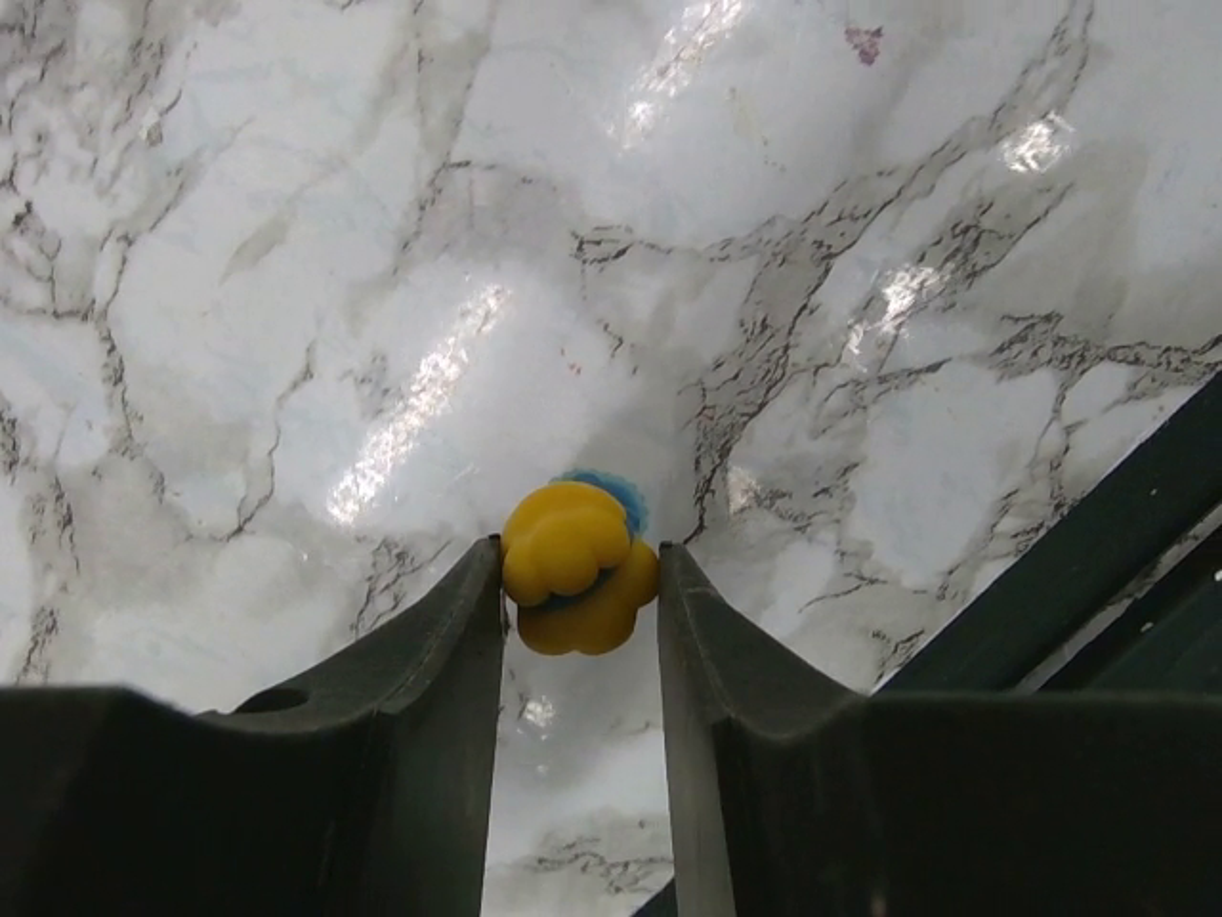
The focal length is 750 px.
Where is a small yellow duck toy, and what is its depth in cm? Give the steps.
Location: (579, 572)
Endpoints: (503, 562), (657, 562)
Size in pixels = 657 − 503 = 154 px
Real size ≈ 2.8 cm
Depth = focal length × real size / size in pixels = 750 × 2.8 / 154 = 13.6 cm
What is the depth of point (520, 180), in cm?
16.4
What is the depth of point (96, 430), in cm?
18.1
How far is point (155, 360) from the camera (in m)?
0.18
